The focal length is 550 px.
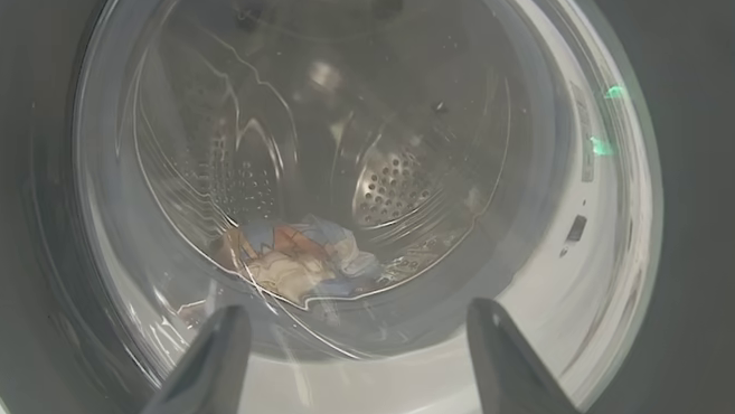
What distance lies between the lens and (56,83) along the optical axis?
11.97 inches

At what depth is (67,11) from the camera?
291 millimetres

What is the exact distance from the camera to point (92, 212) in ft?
1.11

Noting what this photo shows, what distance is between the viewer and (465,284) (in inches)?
16.35

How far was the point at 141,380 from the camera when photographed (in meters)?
0.35

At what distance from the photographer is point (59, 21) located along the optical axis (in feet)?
0.96

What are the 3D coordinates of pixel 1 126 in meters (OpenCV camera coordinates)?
(-0.197, -0.043, 0.297)

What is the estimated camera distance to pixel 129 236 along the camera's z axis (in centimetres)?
36.2

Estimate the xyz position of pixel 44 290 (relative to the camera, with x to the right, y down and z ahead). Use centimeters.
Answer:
(-19.6, 5.1, 32.7)

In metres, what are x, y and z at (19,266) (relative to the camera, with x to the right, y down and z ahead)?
(-0.205, 0.036, 0.319)

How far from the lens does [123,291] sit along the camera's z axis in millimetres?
353

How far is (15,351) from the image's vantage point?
0.33 meters
